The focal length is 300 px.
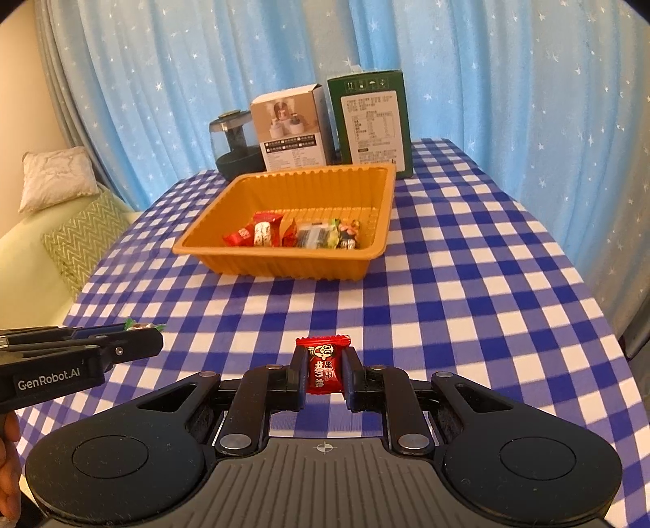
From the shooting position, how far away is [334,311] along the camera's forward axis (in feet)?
1.064

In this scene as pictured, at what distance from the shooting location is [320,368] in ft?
0.434

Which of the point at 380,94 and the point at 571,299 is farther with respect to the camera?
the point at 380,94

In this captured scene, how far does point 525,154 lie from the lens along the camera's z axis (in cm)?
65.5

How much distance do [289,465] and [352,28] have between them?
2.710 ft

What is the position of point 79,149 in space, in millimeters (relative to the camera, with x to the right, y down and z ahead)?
(-1253, -672, 1061)

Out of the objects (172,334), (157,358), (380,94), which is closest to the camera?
(157,358)

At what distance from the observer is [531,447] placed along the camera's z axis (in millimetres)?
46

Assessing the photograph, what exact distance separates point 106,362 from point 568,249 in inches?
44.99

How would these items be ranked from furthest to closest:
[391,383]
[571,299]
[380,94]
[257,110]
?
[257,110] > [380,94] > [571,299] > [391,383]

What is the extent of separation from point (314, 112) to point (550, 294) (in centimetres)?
50.4

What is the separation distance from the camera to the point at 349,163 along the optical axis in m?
0.511

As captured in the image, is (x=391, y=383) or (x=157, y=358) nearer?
(x=391, y=383)

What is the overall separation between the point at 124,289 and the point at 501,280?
0.557m

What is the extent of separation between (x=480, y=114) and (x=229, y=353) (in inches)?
32.60

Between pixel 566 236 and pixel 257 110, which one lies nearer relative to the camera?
pixel 257 110

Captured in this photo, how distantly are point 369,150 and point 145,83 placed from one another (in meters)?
0.967

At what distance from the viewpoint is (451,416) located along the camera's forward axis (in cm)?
6.8

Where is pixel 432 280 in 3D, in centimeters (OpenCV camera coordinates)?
(12.2, -0.1, 32.9)

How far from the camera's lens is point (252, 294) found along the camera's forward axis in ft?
1.207

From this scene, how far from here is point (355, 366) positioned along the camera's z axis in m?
0.103

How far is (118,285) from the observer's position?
44.8cm

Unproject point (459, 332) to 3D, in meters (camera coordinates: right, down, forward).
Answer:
(0.130, 0.049, 0.271)
